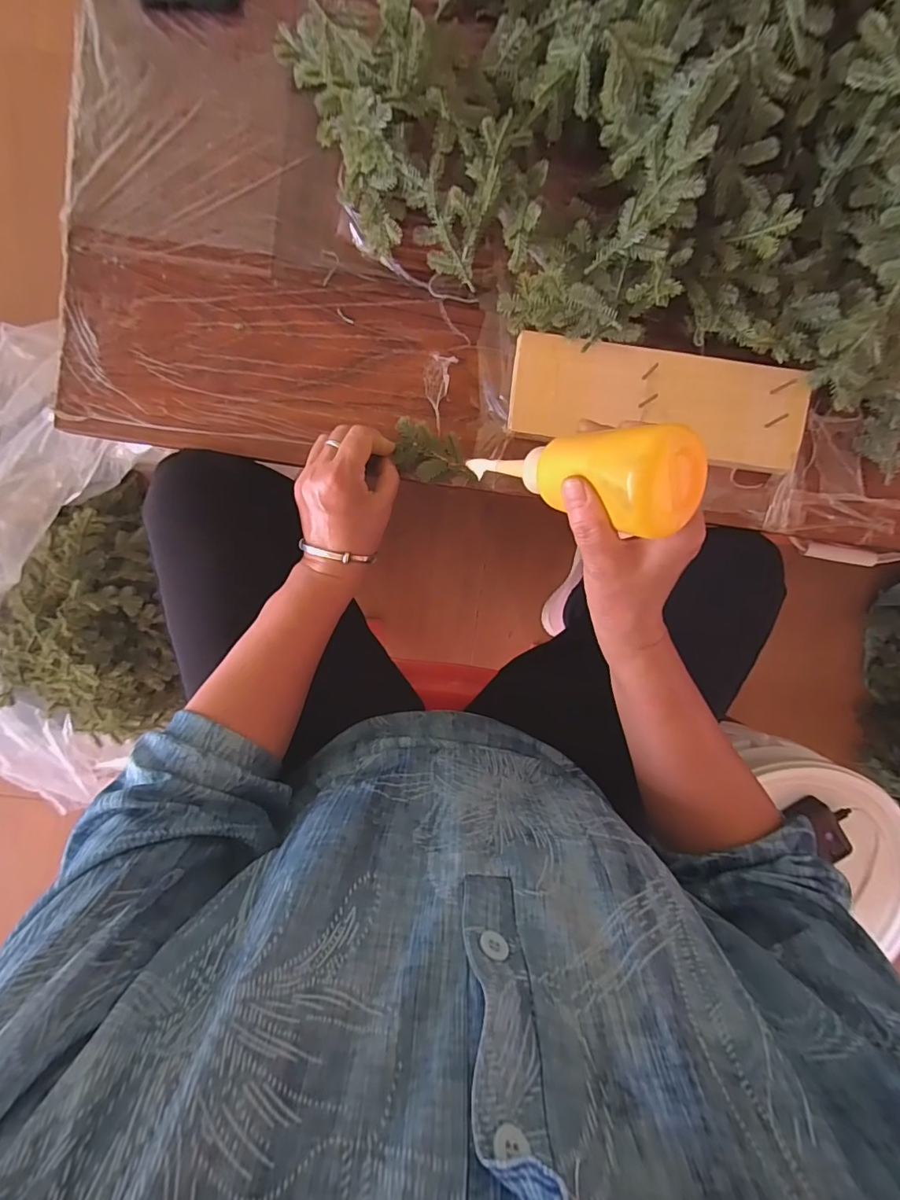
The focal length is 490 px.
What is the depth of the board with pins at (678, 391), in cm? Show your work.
Opposite edges: (512, 381), (805, 425)
Actual span ≈ 24.6 cm
Span in pixels = √((805 - 512)² + (425 - 381)²) = 296 px
Distance from the camera = focal length × actual span / span in pixels = 490 × 24.6 / 296 = 40.7 cm
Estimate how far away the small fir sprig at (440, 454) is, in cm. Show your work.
Opposite edges: (393, 458), (464, 458)
Actual span ≈ 6.0 cm
Span in pixels = 464 - 393 = 71 px
Distance from the camera = focal length × actual span / span in pixels = 490 × 6.0 / 71 = 41.4 cm
